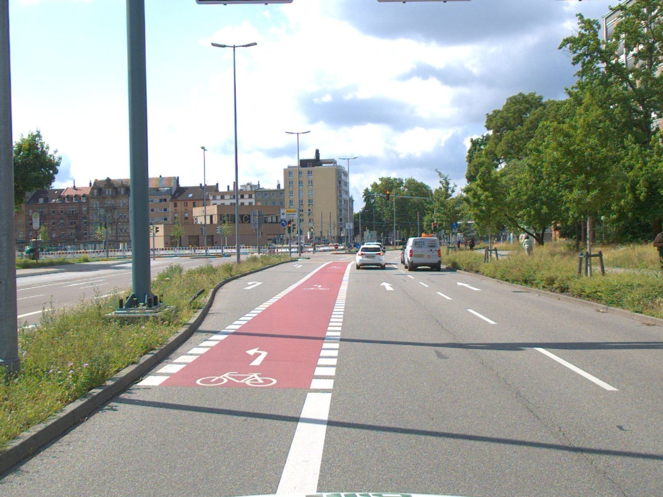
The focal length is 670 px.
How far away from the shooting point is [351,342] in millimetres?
10412

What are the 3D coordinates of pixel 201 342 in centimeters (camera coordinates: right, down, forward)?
(-200, 138, 1031)

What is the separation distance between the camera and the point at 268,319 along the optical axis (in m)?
13.4

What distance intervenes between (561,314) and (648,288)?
2006 millimetres

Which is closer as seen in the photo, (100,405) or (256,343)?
(100,405)

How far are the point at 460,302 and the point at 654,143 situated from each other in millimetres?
25448

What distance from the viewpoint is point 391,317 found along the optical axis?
1406cm

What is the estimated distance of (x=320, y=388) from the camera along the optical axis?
23.0ft

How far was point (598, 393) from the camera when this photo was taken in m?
6.83

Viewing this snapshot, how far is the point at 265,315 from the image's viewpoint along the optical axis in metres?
14.4

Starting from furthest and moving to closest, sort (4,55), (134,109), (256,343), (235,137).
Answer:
(235,137)
(134,109)
(256,343)
(4,55)

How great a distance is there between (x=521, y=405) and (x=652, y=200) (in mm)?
39134

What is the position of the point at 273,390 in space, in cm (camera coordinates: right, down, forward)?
(-61, 143, 710)

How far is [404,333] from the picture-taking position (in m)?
11.6

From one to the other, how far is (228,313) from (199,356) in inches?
225

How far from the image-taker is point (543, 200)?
4419cm

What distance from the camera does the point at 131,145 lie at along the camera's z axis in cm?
1204

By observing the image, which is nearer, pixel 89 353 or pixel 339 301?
pixel 89 353

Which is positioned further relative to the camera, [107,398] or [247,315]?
[247,315]

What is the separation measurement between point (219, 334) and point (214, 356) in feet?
7.37

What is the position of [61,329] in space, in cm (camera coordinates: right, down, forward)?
(-405, 116, 1001)

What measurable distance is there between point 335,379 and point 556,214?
141 feet

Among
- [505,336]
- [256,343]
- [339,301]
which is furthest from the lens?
[339,301]
